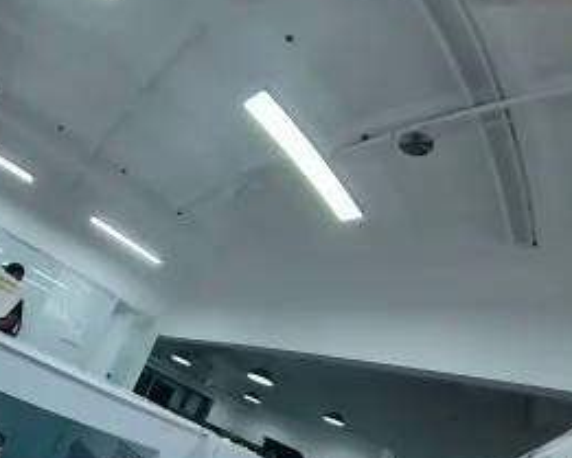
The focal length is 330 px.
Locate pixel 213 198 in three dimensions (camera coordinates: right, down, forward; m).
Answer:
(-0.901, -0.417, 4.415)

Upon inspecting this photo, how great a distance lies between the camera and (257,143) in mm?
3635

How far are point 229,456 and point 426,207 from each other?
3542 millimetres

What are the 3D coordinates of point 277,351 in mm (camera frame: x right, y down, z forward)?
(-44, 1424, 3883)

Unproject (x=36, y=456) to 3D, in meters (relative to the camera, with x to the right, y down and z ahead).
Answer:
(-0.333, 0.310, 0.294)

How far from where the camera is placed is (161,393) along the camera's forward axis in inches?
137.51

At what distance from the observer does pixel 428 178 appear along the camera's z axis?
324.3cm

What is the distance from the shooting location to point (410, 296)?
11.284 ft

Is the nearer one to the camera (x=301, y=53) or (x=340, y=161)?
(x=301, y=53)

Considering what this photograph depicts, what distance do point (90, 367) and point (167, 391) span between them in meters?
1.724

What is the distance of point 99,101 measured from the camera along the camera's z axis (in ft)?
11.530

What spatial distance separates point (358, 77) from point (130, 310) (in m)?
4.531

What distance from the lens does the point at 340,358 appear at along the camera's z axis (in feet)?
11.201

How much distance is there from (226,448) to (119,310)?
541.1 centimetres

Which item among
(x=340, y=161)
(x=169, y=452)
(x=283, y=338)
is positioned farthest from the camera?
(x=283, y=338)

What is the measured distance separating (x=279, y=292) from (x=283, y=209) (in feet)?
3.380

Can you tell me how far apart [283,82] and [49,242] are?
4047 millimetres

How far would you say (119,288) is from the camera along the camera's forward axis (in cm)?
493.8

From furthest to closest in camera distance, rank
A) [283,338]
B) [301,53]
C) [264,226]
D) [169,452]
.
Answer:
1. [264,226]
2. [283,338]
3. [301,53]
4. [169,452]

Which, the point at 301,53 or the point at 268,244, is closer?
the point at 301,53

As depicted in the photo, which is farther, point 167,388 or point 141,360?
point 141,360

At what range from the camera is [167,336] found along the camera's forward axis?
4973 millimetres

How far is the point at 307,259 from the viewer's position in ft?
14.400
